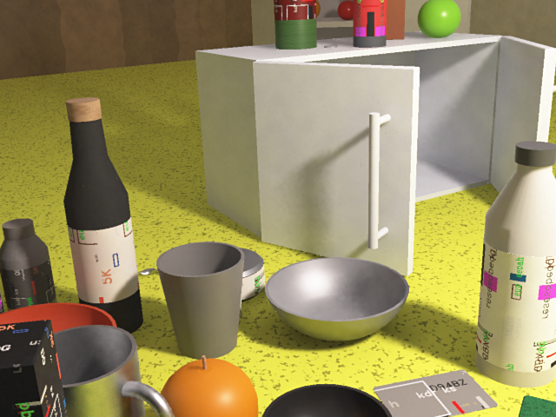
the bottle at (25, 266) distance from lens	65 centimeters
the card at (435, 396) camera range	52 centimeters
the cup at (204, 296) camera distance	56 centimeters
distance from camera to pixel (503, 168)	97 centimeters
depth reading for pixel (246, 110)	83 centimeters
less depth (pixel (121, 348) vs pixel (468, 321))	Pixel (121, 348)
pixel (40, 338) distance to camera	29 centimeters
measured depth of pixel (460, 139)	109 centimeters
